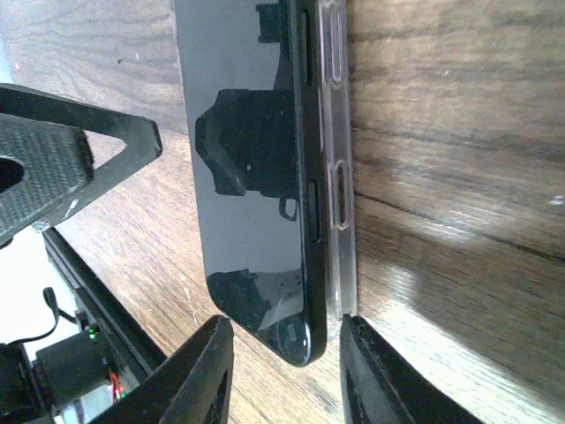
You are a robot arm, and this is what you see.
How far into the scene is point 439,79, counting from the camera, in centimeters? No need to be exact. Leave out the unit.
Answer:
8
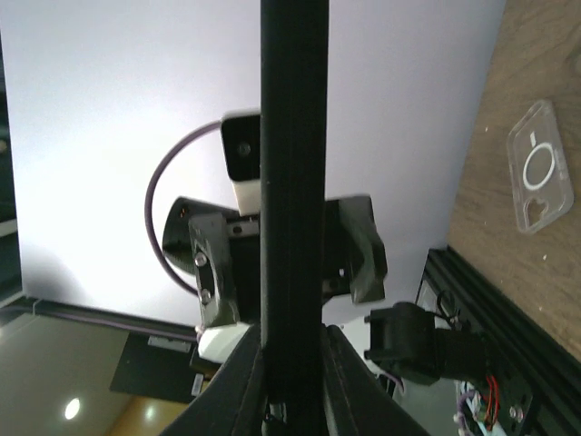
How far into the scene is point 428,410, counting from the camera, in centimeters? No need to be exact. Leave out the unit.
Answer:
62
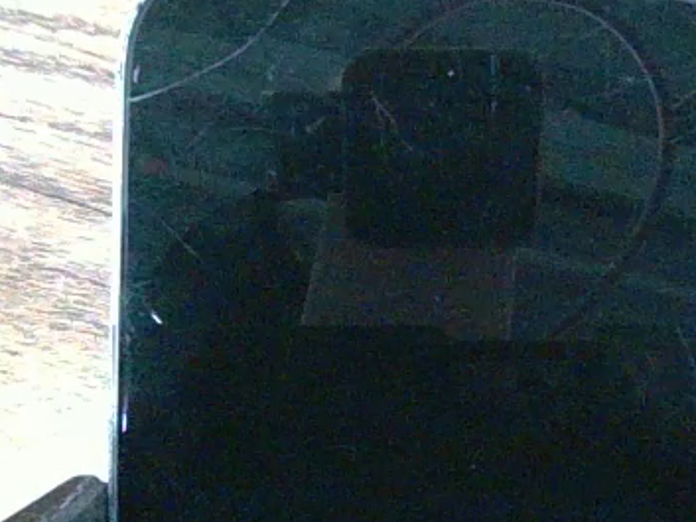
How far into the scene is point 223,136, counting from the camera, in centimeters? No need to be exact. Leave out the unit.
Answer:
8
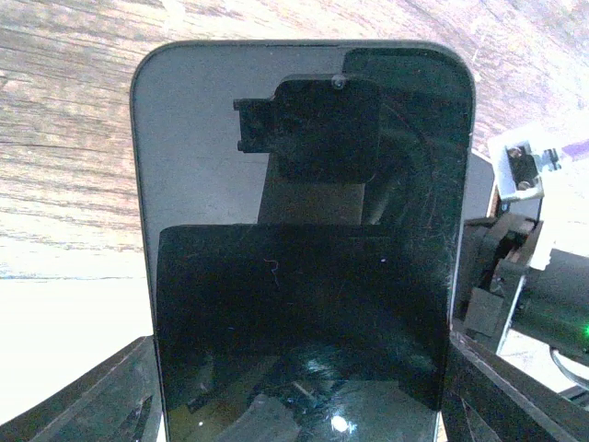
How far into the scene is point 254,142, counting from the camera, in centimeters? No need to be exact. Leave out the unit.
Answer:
7
